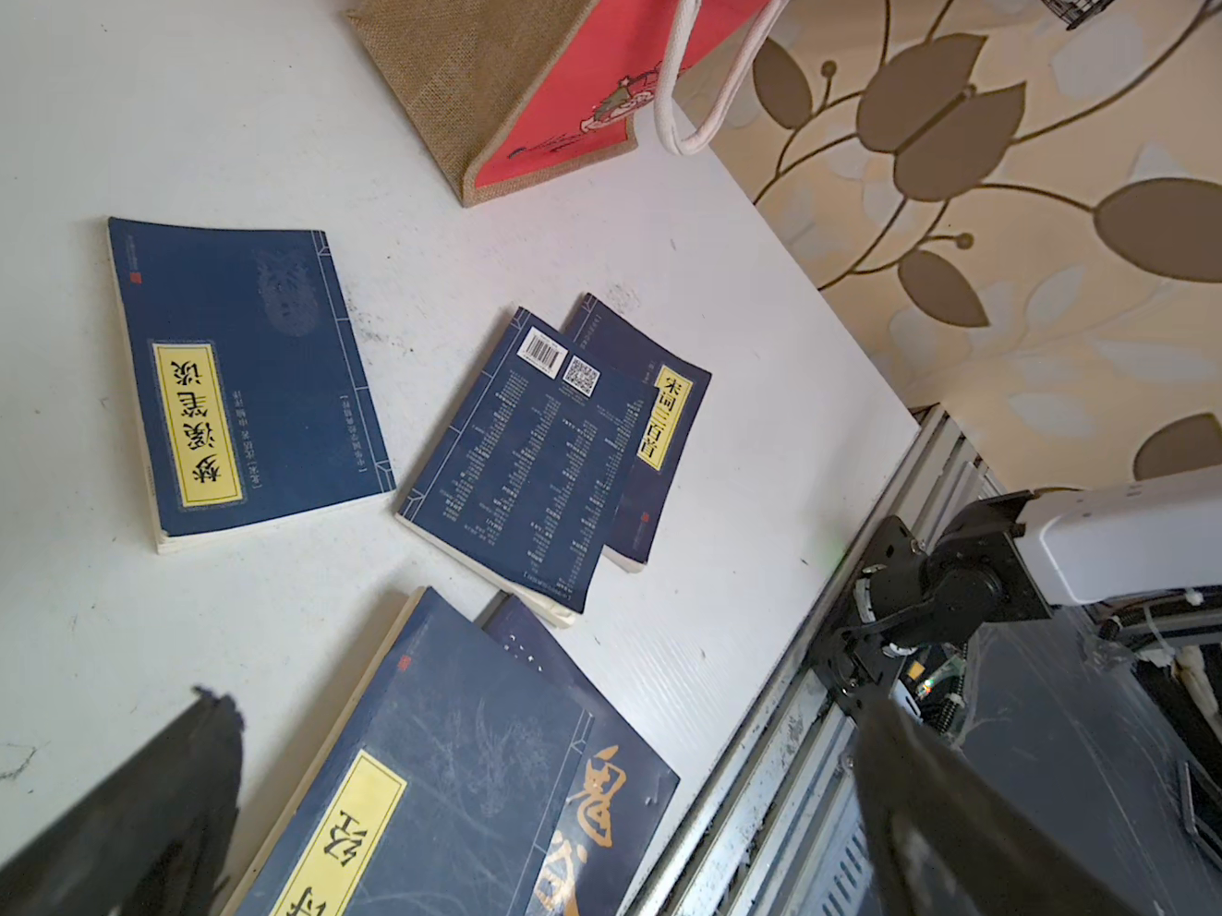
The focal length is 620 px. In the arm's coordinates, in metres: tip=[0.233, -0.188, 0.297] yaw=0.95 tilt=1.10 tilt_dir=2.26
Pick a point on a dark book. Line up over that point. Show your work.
Dark book: pixel (259, 415)
Spot straight below the gripper: (296, 780)
Error right in the picture ≈ -0.058 m
Error up in the picture ≈ 0.172 m
Picture right, in the arm's axes = (cos(yaw), sin(yaw)) = (cos(0.95), sin(0.95)) = (0.582, 0.813)
Picture up, in the arm's axes = (-sin(yaw), cos(yaw)) = (-0.813, 0.582)
Move = error right × picture right + error up × picture up = -0.058 × (0.582, 0.813) + 0.172 × (-0.813, 0.582) = (-0.174, 0.053) m
Goal = tip + move = (0.233, -0.188) + (-0.174, 0.053) = (0.059, -0.135) m
Length of the move = √((-0.174)² + 0.053²) = 0.182 m
Lined up before moving (within 0.02 m)? 0.182 ≥ 0.02, so no
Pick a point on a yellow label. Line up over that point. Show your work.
Yellow label: pixel (203, 445)
Spot straight below the gripper: (296, 780)
Error right in the picture ≈ -0.080 m
Error up in the picture ≈ 0.146 m
Picture right, in the arm's axes = (cos(yaw), sin(yaw)) = (cos(0.95), sin(0.95)) = (0.582, 0.813)
Picture up, in the arm's axes = (-sin(yaw), cos(yaw)) = (-0.813, 0.582)
Move = error right × picture right + error up × picture up = -0.080 × (0.582, 0.813) + 0.146 × (-0.813, 0.582) = (-0.165, 0.020) m
Goal = tip + move = (0.233, -0.188) + (-0.165, 0.020) = (0.068, -0.168) m
Length of the move = √((-0.165)² + 0.020²) = 0.166 m
Lined up before moving (within 0.02 m)? 0.166 ≥ 0.02, so no
